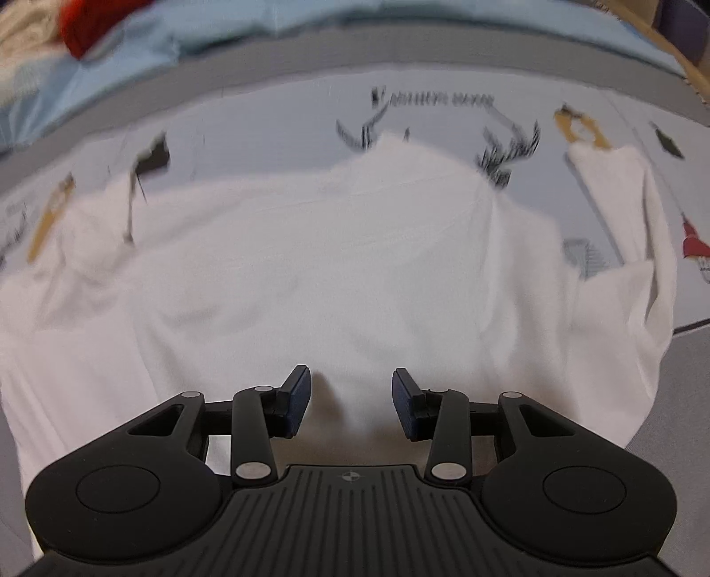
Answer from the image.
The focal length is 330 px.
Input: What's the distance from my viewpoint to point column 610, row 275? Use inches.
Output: It's 7 inches away.
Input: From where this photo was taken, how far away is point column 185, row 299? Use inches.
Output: I'd estimate 8 inches.
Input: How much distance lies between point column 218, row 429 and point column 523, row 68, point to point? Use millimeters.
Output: Somewhere around 454 millimeters.
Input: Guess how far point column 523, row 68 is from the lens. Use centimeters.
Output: Somewhere near 29 centimeters.
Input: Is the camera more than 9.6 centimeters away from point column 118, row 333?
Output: yes
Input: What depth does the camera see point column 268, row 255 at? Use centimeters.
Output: Somewhere near 22 centimeters.
